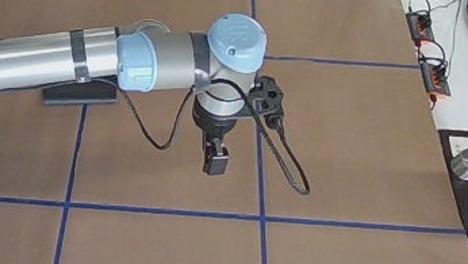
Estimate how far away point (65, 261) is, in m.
0.960
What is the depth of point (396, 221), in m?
1.005
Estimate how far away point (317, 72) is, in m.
1.215
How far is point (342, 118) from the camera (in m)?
1.144
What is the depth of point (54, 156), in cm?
108.4
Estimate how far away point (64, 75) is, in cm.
75.7
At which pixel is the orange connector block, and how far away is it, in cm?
(432, 64), 129.8 cm
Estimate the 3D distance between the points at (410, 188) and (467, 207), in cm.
13.1
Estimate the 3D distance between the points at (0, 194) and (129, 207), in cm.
26.9
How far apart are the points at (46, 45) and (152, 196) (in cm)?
44.3
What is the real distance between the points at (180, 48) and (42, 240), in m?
0.566
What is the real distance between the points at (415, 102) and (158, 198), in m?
0.640
